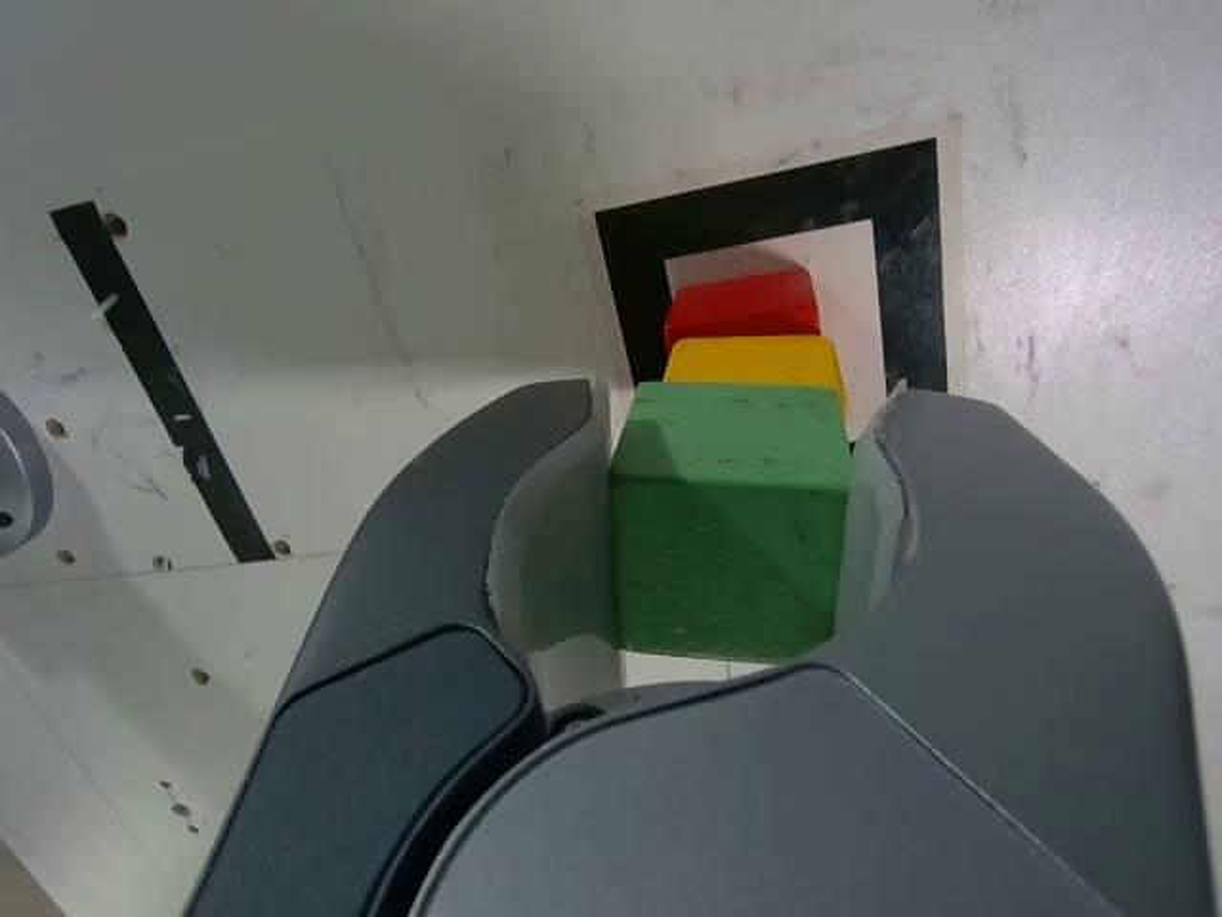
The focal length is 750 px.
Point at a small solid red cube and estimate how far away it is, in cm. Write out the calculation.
Pixel: (766, 304)
Edges: (668, 319), (815, 300)
Span in the image = sqrt((815 - 668)^2 + (319 - 300)^2) = 148 px
Actual span ≈ 3.9 cm
Distance = focal length * actual span / span in the image = 750 * 3.9 / 148 = 19.8 cm
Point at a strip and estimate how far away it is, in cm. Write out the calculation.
Pixel: (83, 230)
Edges: (69, 207), (253, 561)
Span in the image = sqrt((253 - 69)^2 + (561 - 207)^2) = 399 px
Actual span ≈ 14.9 cm
Distance = focal length * actual span / span in the image = 750 * 14.9 / 399 = 28.0 cm
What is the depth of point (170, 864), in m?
0.450
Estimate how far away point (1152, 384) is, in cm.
21.9
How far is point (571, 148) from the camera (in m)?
0.218
